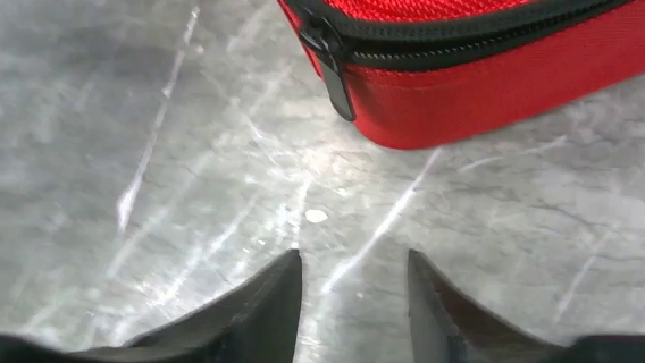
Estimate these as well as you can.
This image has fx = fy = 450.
From the tips of the fingers, how far is it to the black zipper at column 342, row 39?
=> Close to 72 millimeters.
